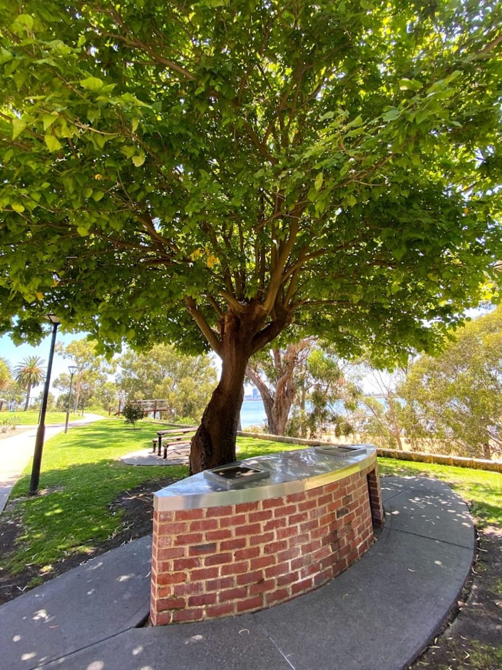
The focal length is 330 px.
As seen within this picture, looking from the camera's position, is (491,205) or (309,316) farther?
(309,316)

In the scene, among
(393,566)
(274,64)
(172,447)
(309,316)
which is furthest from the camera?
(172,447)

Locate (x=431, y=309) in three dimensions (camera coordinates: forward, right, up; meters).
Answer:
(6.10, 3.32, 0.47)

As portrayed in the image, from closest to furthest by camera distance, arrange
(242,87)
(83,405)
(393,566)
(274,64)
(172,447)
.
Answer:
(393,566)
(242,87)
(274,64)
(172,447)
(83,405)

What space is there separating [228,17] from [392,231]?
8.77 ft

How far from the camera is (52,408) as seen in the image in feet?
174

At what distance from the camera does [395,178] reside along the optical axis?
2973mm

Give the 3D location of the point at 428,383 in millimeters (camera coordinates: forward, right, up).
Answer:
(12547, 6743, -1855)

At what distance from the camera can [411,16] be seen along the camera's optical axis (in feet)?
11.2

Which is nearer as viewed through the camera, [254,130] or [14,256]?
[14,256]

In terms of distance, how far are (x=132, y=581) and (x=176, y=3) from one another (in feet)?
17.3

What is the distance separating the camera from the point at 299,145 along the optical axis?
3832mm

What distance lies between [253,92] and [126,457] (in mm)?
9080

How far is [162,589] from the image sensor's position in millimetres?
2262

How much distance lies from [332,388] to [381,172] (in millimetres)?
13486

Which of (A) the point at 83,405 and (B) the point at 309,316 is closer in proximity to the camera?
(B) the point at 309,316

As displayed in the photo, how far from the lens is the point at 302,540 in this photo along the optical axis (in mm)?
2627

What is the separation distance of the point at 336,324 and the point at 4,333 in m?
6.19

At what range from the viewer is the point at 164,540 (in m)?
2.27

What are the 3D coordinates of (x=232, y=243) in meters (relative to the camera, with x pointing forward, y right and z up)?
(5.56, -0.31, 1.53)

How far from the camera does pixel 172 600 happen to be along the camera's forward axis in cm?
227

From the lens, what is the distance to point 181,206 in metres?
3.54

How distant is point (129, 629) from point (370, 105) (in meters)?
5.40
